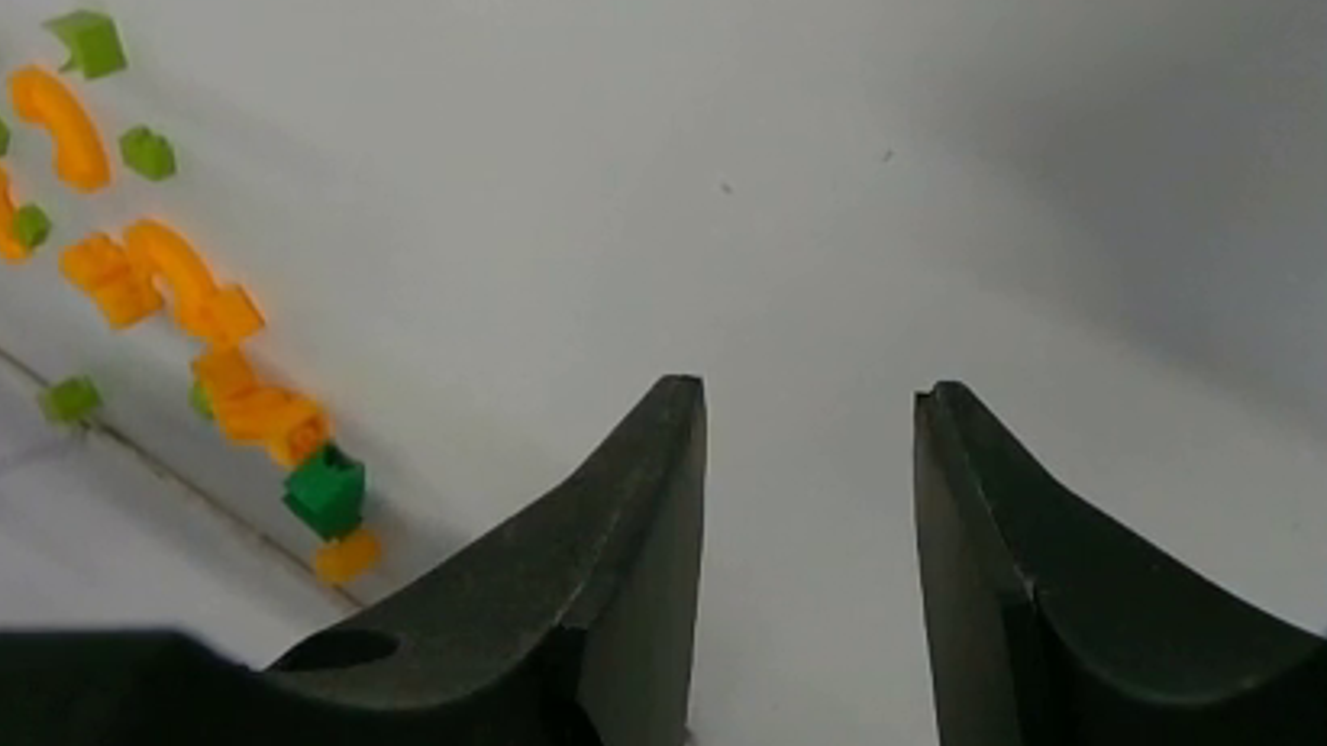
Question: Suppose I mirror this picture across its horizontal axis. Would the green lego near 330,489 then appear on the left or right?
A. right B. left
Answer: B.

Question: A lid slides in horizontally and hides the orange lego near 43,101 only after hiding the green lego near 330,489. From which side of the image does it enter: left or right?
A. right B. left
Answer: A.

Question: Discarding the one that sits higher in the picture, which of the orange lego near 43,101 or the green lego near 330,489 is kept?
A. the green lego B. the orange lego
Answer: A.

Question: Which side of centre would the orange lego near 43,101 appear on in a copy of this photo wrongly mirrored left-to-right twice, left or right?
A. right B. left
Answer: B.

